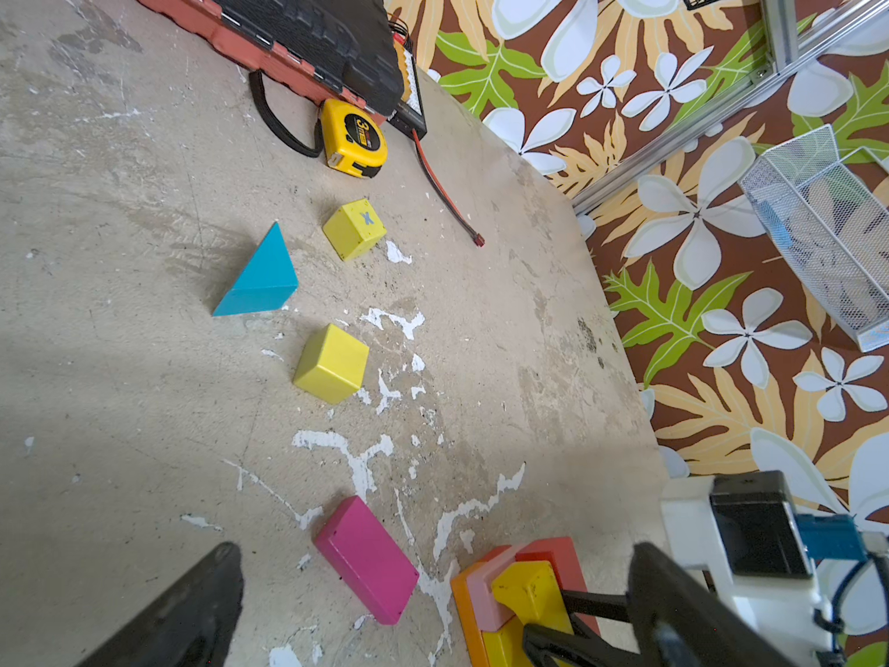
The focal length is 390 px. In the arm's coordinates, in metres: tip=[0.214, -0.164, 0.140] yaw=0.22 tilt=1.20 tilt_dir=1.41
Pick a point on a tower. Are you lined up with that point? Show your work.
Tower: at (477, 596)
Where the gripper would land if lowered straight down: (225, 596)
Error right in the picture ~ 0.146 m
Error up in the picture ~ 0.003 m
Picture right, in the arm's axes = (cos(yaw), sin(yaw)) = (cos(0.22), sin(0.22)) = (0.976, 0.218)
Picture up, in the arm's axes = (-sin(yaw), cos(yaw)) = (-0.218, 0.976)
Move = error right * picture right + error up * picture up = 0.146 * (0.976, 0.218) + 0.003 * (-0.218, 0.976) = (0.142, 0.035) m
New position = tip + move = (0.214, -0.164) + (0.142, 0.035) = (0.356, -0.129) m
Distance to move = sqrt(0.142**2 + 0.035**2) = 0.146 m
Lined up (within 0.02 m)? 0.146 >= 0.02, so no
